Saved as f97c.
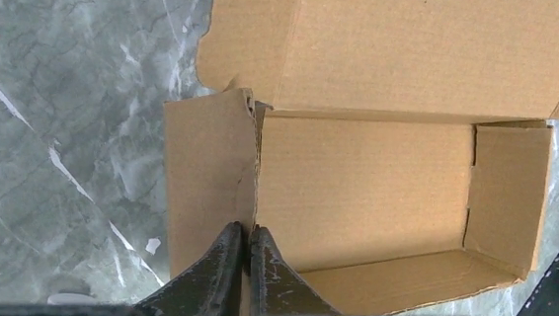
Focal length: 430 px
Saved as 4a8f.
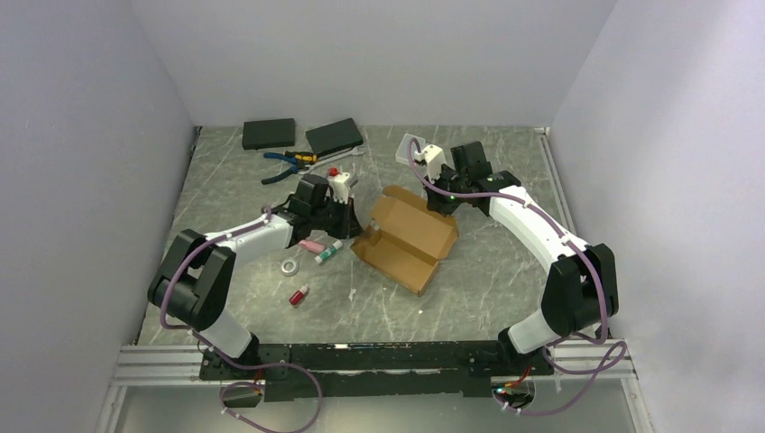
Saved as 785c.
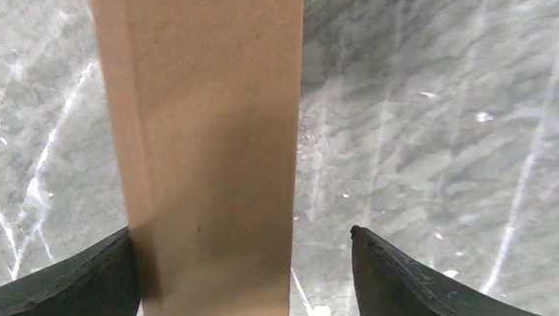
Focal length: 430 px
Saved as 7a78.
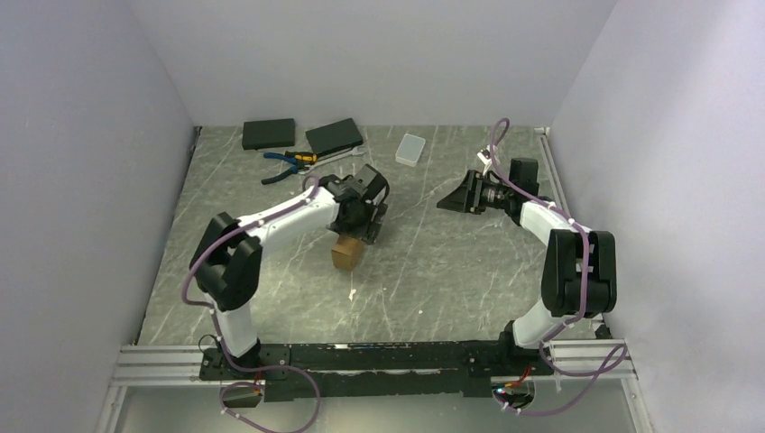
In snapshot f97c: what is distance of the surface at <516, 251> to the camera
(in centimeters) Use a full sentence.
The camera sees the surface at <516, 251> at a depth of 27.1 cm.
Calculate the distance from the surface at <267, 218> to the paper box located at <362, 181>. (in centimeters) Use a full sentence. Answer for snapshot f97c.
The distance of the surface at <267, 218> from the paper box located at <362, 181> is about 6.5 cm.
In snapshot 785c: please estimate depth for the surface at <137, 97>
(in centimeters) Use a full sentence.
From where the picture was taken, the surface at <137, 97> is about 10.6 cm away.
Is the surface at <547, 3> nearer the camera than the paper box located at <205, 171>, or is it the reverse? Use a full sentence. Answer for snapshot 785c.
Of the paper box located at <205, 171> and the surface at <547, 3>, the one nearer the lens is the paper box located at <205, 171>.
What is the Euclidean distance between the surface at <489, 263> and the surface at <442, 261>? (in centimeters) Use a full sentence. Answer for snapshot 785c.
The distance of the surface at <489, 263> from the surface at <442, 261> is about 2.6 cm.
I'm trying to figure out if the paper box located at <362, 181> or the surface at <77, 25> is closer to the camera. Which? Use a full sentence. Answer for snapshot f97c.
Comparing the paper box located at <362, 181> and the surface at <77, 25>, the smaller distance from the camera belongs to the surface at <77, 25>.
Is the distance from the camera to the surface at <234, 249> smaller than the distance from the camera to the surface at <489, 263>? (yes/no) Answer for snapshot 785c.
Yes.
